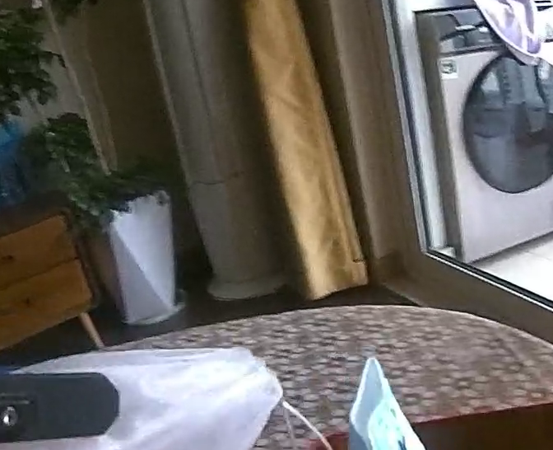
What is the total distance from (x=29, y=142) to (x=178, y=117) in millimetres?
517

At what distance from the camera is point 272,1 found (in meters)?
1.58

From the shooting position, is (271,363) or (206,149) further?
(206,149)

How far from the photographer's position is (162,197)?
1.88m

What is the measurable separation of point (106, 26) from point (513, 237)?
58.42 inches

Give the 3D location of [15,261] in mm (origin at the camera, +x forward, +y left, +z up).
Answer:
(1696, 777, -82)

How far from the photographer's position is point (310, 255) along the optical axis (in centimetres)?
173.7

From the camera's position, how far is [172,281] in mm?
1966

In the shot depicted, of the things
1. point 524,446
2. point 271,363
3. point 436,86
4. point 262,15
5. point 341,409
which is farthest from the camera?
point 436,86

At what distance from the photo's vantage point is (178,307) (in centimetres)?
199.7

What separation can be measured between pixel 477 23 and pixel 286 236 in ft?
2.82

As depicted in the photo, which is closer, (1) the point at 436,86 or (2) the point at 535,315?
(2) the point at 535,315

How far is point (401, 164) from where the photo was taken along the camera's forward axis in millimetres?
1653

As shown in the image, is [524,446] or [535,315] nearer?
[524,446]

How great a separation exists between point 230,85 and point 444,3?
66.6cm

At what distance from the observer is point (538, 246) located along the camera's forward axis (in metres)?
1.93

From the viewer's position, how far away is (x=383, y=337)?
22.85 inches

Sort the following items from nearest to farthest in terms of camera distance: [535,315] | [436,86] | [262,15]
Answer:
[535,315] → [262,15] → [436,86]

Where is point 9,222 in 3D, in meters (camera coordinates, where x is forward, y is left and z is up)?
(1.786, 0.836, 0.036)

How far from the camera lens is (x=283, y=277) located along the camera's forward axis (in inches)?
76.28

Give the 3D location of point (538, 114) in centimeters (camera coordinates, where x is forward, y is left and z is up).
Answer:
(184.5, -83.4, 38.5)

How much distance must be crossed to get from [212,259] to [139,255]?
0.836 feet

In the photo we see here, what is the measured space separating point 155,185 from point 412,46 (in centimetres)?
86.4
